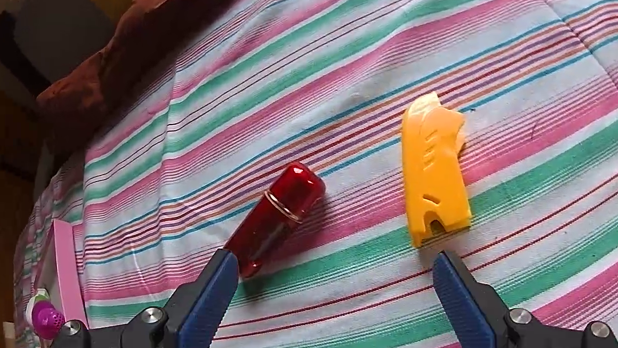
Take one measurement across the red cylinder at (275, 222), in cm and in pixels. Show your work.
Real size ~ 2.4 cm
Edges: (255, 205), (290, 235)
Apparent size = sqrt((290 - 255)**2 + (235 - 205)**2) = 46 px
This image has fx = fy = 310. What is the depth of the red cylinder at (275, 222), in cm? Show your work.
Depth = focal length * real size / apparent size = 310 * 2.4 / 46 = 16.2 cm
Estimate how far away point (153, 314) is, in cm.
6.8
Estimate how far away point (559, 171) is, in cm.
12.2
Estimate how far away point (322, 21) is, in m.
0.22
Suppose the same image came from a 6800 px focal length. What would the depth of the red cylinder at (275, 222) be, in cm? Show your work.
Depth = focal length * real size / apparent size = 6800 * 2.4 / 46 = 354.8 cm
